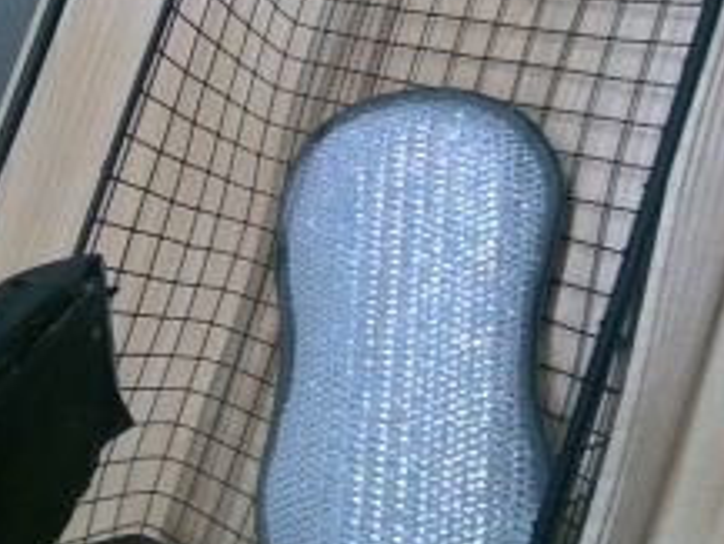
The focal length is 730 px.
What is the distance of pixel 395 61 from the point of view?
0.263 m

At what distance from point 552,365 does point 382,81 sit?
0.118 m

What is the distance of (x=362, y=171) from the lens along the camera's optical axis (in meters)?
0.241

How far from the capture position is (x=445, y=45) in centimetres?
25.5

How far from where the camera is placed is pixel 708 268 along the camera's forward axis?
8.13 inches

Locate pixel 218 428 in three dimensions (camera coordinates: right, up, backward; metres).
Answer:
(-0.053, -0.058, -0.274)

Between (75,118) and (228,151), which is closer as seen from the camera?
(228,151)

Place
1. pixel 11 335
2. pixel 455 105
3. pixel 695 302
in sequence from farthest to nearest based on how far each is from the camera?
pixel 455 105 → pixel 695 302 → pixel 11 335

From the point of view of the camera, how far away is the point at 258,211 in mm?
281

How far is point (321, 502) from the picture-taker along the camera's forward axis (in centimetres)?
22.7

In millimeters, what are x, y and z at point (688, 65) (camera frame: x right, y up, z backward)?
(62, 39, -135)

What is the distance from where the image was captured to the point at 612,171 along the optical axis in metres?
0.221

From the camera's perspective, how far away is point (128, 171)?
0.313 metres

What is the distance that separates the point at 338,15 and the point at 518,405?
6.41 inches

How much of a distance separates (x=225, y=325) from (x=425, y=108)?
11.3 cm

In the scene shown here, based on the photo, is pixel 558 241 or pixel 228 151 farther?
pixel 228 151

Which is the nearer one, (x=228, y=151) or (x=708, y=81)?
(x=708, y=81)

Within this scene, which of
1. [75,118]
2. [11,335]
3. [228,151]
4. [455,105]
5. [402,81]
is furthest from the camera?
[75,118]

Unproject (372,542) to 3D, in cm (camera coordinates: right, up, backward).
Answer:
(0.3, -8.0, -21.8)

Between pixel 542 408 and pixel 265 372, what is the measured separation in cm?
10.5

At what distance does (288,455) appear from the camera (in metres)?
0.237

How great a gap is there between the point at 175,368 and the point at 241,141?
3.68 inches

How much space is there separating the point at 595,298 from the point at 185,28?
20.7cm
